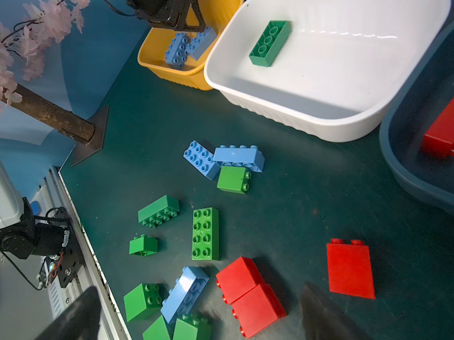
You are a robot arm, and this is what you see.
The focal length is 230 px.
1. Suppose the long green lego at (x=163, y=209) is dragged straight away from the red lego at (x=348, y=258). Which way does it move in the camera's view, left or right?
left
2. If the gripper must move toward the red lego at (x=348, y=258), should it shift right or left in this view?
right
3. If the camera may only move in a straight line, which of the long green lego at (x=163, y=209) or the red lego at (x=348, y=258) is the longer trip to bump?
the long green lego
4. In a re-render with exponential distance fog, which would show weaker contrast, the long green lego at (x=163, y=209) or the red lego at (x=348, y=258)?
the long green lego
